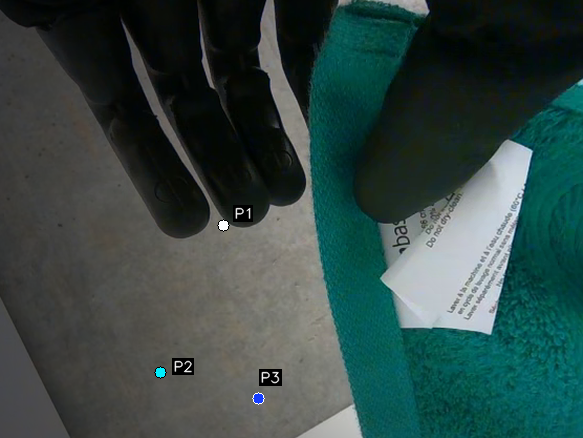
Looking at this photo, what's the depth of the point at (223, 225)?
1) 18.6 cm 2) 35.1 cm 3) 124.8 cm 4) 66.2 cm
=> 4) 66.2 cm
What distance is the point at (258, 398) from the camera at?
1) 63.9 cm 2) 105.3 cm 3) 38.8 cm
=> 1) 63.9 cm
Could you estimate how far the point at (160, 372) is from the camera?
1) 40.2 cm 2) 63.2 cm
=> 2) 63.2 cm
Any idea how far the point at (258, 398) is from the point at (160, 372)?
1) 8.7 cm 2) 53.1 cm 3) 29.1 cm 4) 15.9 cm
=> 4) 15.9 cm
